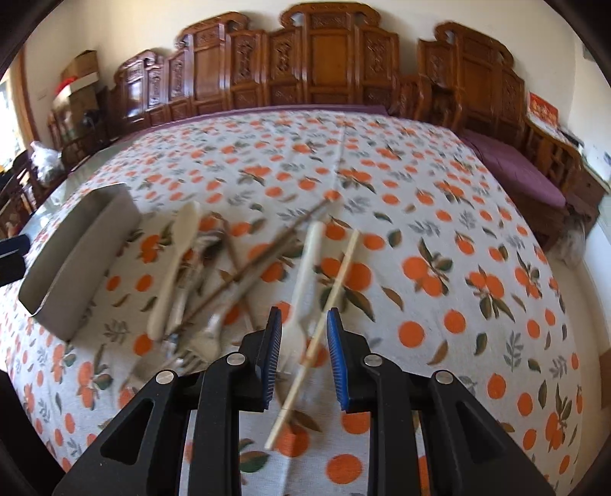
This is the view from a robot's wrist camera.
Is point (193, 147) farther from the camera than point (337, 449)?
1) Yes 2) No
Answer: 1)
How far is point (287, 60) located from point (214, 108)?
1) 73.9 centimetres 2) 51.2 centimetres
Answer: 2)
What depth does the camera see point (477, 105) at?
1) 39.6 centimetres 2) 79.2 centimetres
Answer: 2)
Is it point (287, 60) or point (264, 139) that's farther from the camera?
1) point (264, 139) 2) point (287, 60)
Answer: 2)
